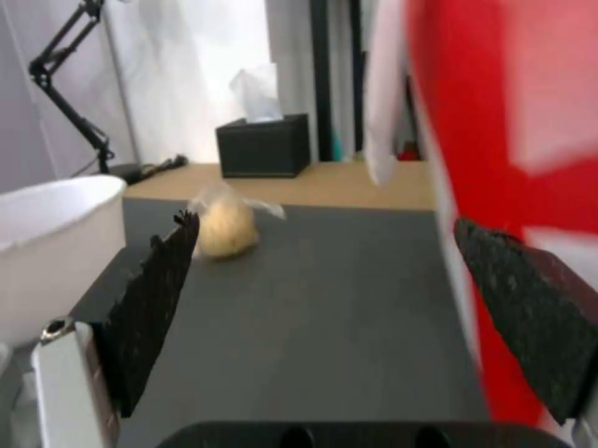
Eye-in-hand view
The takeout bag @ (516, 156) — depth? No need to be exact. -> Close to 0.13 metres.
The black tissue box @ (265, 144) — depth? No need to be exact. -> Close to 0.71 metres.
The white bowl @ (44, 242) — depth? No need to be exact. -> Close to 0.30 metres.
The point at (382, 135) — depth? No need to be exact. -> Close to 0.20 metres.
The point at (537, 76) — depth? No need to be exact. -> Close to 0.12 metres.
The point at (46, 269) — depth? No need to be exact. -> Close to 0.31 metres.
